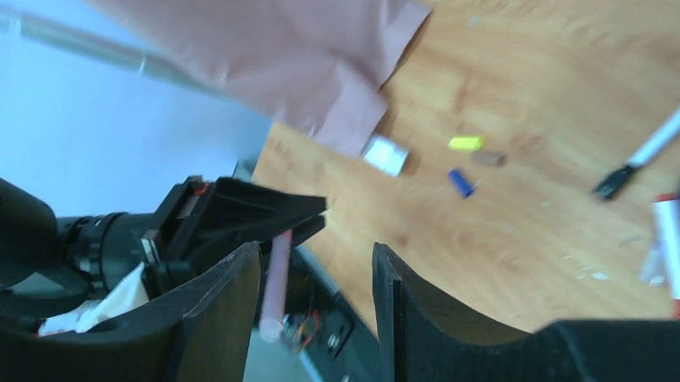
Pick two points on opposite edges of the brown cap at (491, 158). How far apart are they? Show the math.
Physical size ≈ 3.1 cm
Endpoints: (472, 158), (504, 158)
Size in pixels = 504 - 472 = 32 px
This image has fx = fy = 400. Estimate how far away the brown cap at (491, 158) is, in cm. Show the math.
Depth = focal length × physical size / size in pixels = 400 × 3.1 / 32 = 38.8 cm
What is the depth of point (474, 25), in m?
0.41
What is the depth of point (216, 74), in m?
0.41
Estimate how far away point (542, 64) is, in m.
0.36
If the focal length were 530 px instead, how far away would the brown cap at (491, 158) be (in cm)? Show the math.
Depth = focal length × physical size / size in pixels = 530 × 3.1 / 32 = 51.3 cm
